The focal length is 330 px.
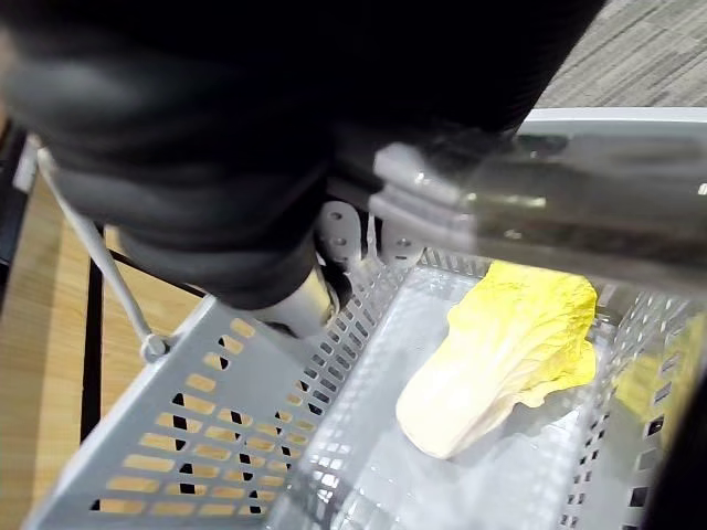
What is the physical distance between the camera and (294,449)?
0.306 meters

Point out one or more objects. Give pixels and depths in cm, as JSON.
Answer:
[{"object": "basket", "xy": [198, 421], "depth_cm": 22.4}]

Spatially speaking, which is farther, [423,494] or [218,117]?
[423,494]

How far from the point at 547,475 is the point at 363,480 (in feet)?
0.472

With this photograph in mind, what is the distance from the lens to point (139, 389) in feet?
0.629

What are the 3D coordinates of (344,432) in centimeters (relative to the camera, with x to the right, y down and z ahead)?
(-0.1, 14.7, 31.7)

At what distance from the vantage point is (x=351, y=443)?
309 mm

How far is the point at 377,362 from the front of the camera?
337mm

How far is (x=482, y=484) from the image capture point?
0.259 meters

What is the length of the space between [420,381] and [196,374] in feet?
0.551

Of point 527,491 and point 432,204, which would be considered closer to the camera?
point 432,204

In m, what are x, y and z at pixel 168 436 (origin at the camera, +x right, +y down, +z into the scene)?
(-0.111, 0.100, 0.211)

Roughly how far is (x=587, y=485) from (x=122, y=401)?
0.944 ft

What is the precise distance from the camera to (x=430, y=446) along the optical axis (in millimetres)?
254

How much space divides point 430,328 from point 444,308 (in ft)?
0.081

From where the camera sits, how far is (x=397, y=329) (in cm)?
34.6

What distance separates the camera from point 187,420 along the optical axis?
0.714ft

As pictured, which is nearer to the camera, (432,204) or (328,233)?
(432,204)
